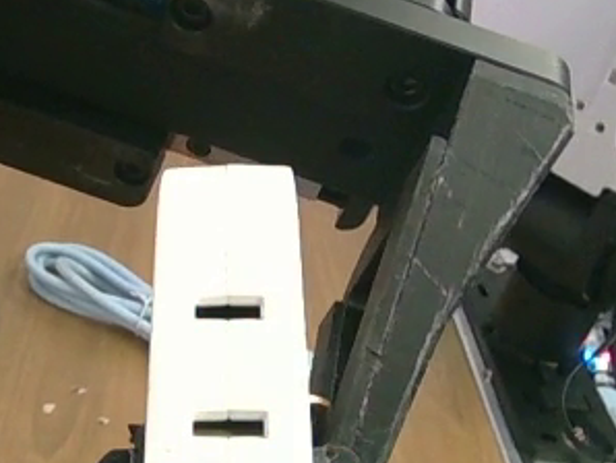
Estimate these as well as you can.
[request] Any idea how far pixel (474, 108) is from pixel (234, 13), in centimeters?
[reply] That's roughly 4.3 centimeters.
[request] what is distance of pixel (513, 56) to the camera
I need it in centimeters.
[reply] Estimated at 13.8 centimeters.
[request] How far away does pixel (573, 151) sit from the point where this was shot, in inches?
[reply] Around 19.4 inches.
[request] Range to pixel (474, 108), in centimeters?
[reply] Around 12.9 centimeters.
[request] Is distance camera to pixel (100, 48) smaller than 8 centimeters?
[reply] No
